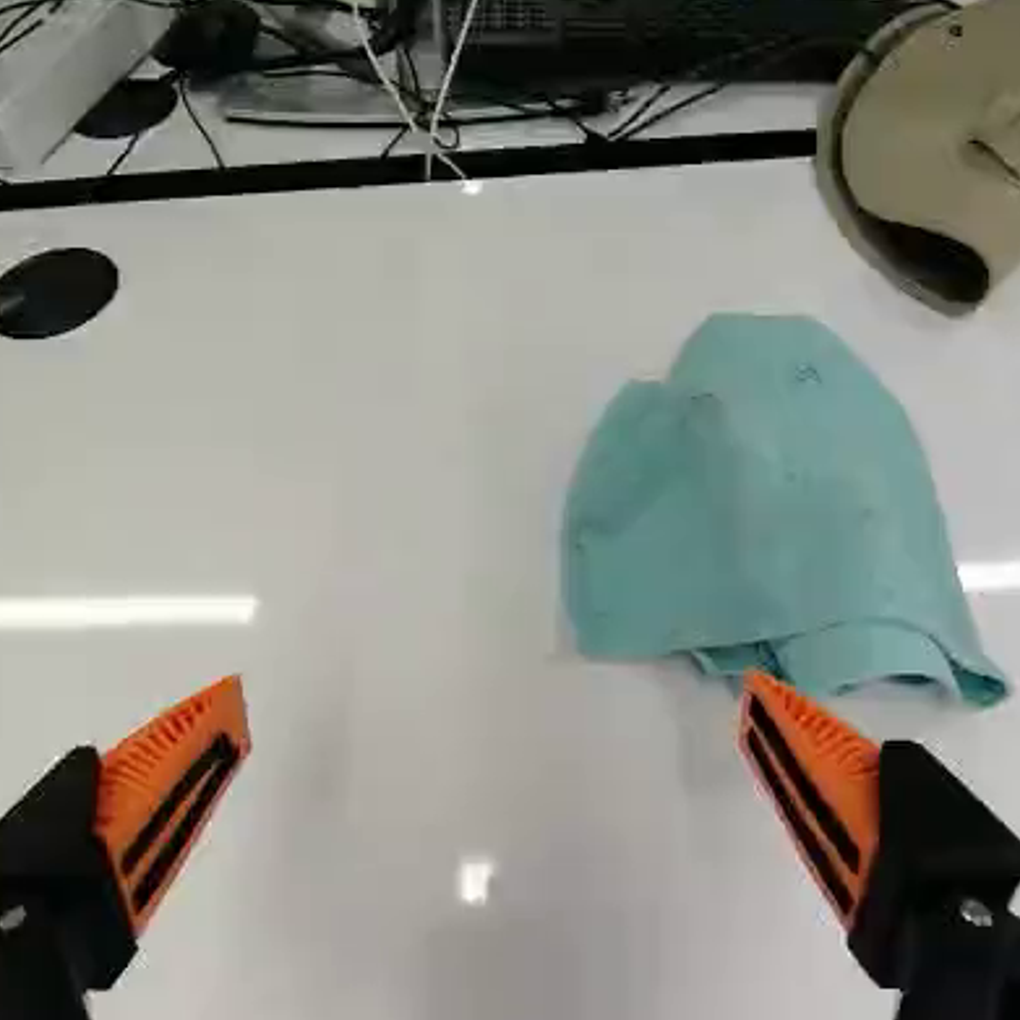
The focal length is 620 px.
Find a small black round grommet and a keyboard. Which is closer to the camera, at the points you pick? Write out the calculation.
Small black round grommet: at (53, 293), depth ≈ 40.5 cm
Keyboard: at (541, 40), depth ≈ 46.4 cm
Depths: 40.5 < 46.4
Answer: small black round grommet
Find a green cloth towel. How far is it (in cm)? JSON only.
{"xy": [755, 523], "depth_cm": 25.4}
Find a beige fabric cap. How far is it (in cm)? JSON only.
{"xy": [974, 139], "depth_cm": 40.3}
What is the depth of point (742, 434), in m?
0.27
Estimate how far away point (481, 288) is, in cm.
39.6
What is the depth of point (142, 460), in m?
0.34
